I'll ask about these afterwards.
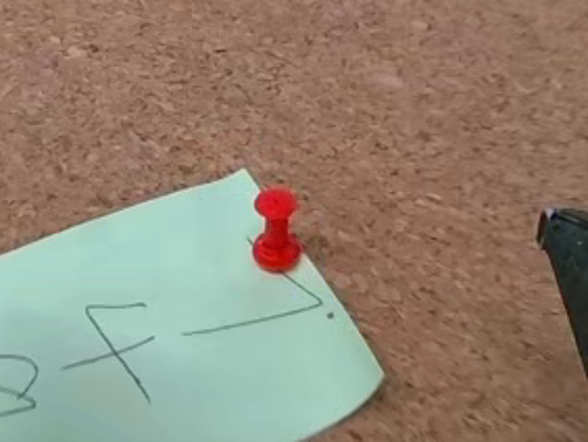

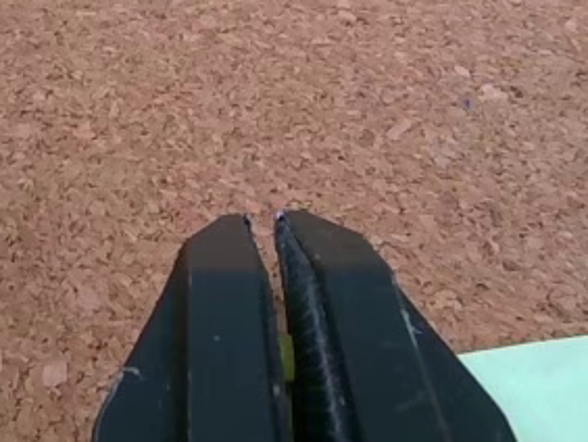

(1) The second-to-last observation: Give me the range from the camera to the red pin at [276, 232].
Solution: 13.6 cm from the camera.
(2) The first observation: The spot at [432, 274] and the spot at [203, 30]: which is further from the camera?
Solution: The spot at [203, 30], it's more distant.
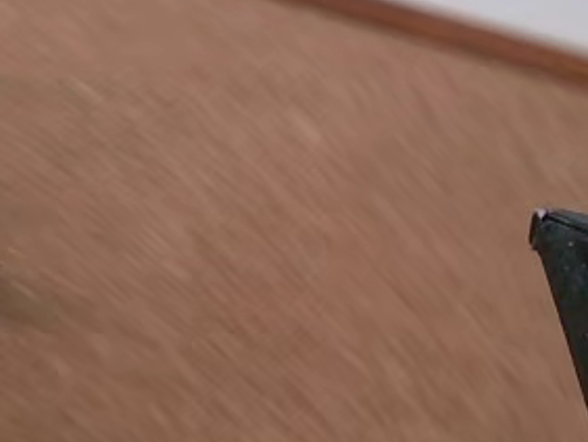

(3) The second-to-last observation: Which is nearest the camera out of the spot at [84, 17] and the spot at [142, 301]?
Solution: Going with the spot at [142, 301].
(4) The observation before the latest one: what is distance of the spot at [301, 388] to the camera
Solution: Its depth is about 7.7 cm.
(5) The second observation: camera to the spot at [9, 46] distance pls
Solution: 14.1 cm, roughly.
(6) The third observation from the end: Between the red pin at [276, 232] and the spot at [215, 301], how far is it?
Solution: My estimate is 1.5 cm.
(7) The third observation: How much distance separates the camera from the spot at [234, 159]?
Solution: Looks like 21.9 cm.
